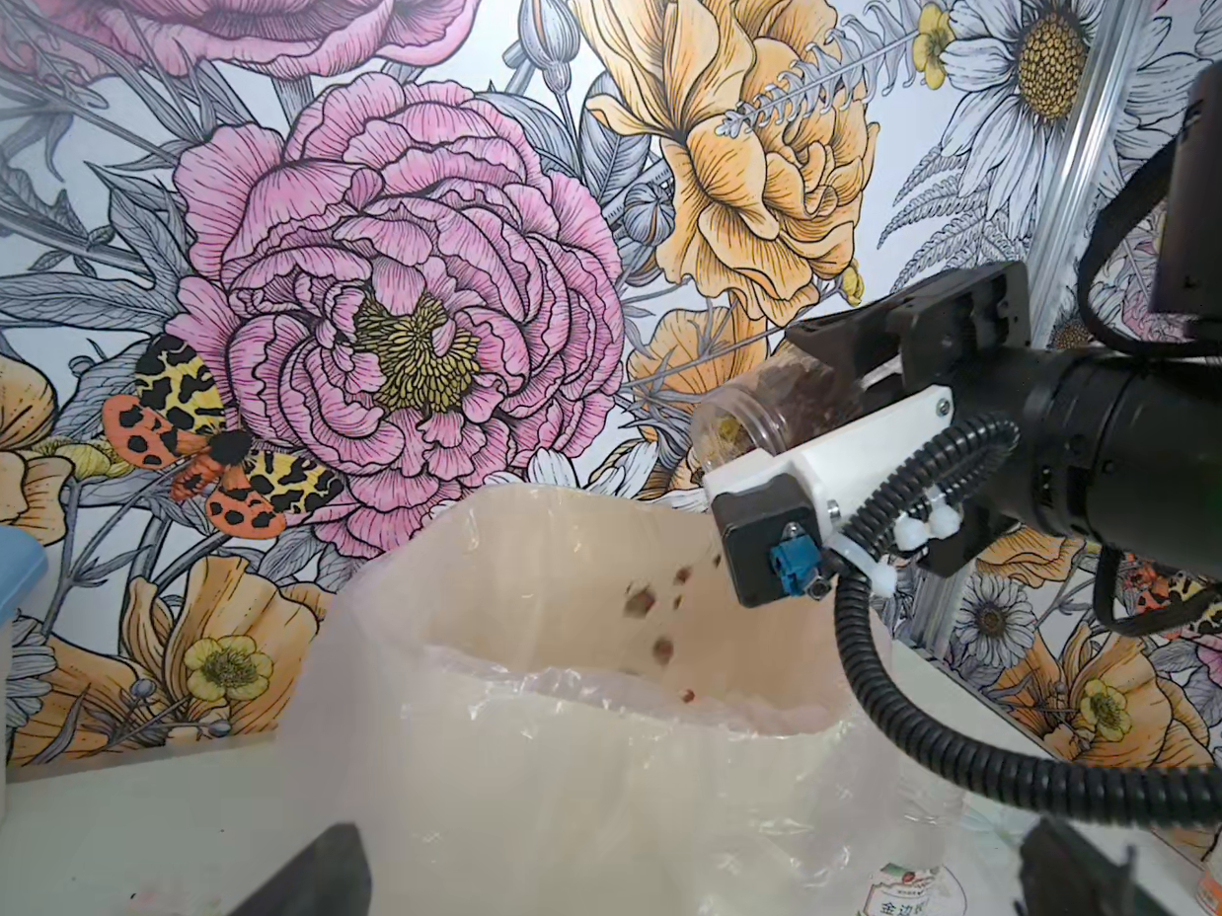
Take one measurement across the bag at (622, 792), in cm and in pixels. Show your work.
Real span ≈ 22.3 cm
Edges: (294, 792), (888, 792)
Span in the image = 888 - 294 = 594 px
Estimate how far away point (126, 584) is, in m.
0.487
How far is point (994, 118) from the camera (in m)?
0.751
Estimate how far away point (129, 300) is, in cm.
43.7
